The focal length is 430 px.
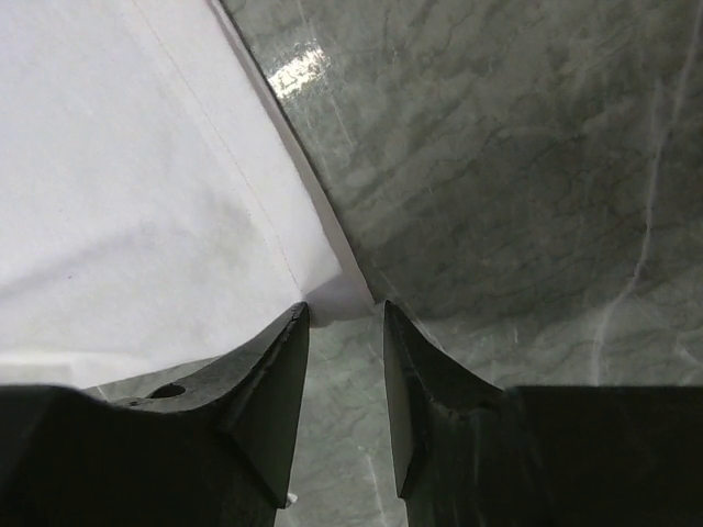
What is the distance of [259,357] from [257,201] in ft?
0.211

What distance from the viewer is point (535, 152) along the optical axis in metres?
0.119

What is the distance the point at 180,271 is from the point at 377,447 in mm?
110

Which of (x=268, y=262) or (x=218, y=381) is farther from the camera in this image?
(x=268, y=262)

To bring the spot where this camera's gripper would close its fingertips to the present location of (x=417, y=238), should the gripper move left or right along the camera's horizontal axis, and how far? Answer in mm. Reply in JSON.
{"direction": "right", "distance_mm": 24}

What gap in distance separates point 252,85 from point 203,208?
46 mm

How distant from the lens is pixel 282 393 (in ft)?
0.354

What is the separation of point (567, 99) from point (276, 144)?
83mm

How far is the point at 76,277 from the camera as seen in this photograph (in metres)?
0.176

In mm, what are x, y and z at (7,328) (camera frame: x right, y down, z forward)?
(-166, 32, 200)

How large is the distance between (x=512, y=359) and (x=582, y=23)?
0.104 meters

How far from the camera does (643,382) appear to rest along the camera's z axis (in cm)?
14.6

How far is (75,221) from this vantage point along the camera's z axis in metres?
0.163

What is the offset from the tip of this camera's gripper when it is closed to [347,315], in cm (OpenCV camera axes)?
(0.1, 0.1, 0.8)

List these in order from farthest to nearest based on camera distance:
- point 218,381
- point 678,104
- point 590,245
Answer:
point 590,245 > point 678,104 > point 218,381

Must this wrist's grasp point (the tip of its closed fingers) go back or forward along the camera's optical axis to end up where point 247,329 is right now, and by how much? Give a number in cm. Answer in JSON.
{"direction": "forward", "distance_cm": 2.1}

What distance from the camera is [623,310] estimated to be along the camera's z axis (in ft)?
0.444

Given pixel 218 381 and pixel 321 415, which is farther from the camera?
pixel 321 415

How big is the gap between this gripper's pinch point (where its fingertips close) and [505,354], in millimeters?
58

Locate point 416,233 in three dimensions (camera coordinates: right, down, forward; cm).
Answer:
(1.8, -0.9, 13.8)

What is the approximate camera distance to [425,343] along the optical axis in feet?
0.346

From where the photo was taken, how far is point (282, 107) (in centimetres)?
12.8

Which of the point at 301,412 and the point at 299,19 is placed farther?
the point at 301,412

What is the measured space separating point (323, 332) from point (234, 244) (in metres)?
0.046

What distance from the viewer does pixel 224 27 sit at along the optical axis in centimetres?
12.1

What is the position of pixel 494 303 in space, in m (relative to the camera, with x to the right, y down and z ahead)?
(0.045, 0.014, 0.143)

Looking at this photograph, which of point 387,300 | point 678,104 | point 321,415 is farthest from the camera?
point 321,415
